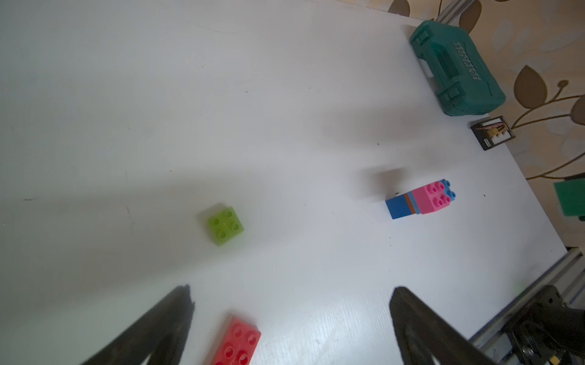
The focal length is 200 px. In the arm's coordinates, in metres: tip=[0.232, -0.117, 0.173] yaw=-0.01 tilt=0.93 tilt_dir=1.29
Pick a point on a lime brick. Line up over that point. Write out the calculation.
Lime brick: pixel (225, 225)
Where the gripper would land: (244, 285)
Error right in the picture ≈ -0.029 m
Error up in the picture ≈ 0.058 m
Picture right, in the arm's axes = (cos(yaw), sin(yaw)) = (cos(-0.01), sin(-0.01)) = (1.000, -0.010)
Picture up, in the arm's axes = (-sin(yaw), cos(yaw)) = (0.010, 1.000)
Move = error right × picture right + error up × picture up = -0.029 × (1.000, -0.010) + 0.058 × (0.010, 1.000) = (-0.028, 0.058) m
New position = tip + move = (0.232, -0.117) + (-0.028, 0.058) = (0.204, -0.059) m
Distance to move = √((-0.028)² + 0.058²) = 0.064 m
Lined up before moving (within 0.02 m)? 0.064 ≥ 0.02, so no
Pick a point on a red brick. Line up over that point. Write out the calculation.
Red brick: pixel (235, 342)
Where the gripper would land: (244, 285)
Error right in the picture ≈ -0.006 m
Error up in the picture ≈ -0.048 m
Picture right, in the arm's axes = (cos(yaw), sin(yaw)) = (cos(-0.01), sin(-0.01)) = (1.000, -0.010)
Picture up, in the arm's axes = (-sin(yaw), cos(yaw)) = (0.010, 1.000)
Move = error right × picture right + error up × picture up = -0.006 × (1.000, -0.010) + (-0.048) × (0.010, 1.000) = (-0.006, -0.048) m
New position = tip + move = (0.232, -0.117) + (-0.006, -0.048) = (0.226, -0.165) m
Distance to move = √((-0.006)² + (-0.048)²) = 0.048 m
Lined up before moving (within 0.02 m)? 0.048 ≥ 0.02, so no
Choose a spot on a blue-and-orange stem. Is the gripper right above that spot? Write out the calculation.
Blue-and-orange stem: pixel (401, 205)
Where the gripper would land: (244, 285)
Error right in the picture ≈ 0.226 m
Error up in the picture ≈ 0.101 m
Picture right, in the arm's axes = (cos(yaw), sin(yaw)) = (cos(-0.01), sin(-0.01)) = (1.000, -0.010)
Picture up, in the arm's axes = (-sin(yaw), cos(yaw)) = (0.010, 1.000)
Move = error right × picture right + error up × picture up = 0.226 × (1.000, -0.010) + 0.101 × (0.010, 1.000) = (0.227, 0.099) m
New position = tip + move = (0.232, -0.117) + (0.227, 0.099) = (0.459, -0.018) m
Distance to move = √(0.227² + 0.099²) = 0.248 m
Lined up (within 0.02 m)? 0.248 ≥ 0.02, so no
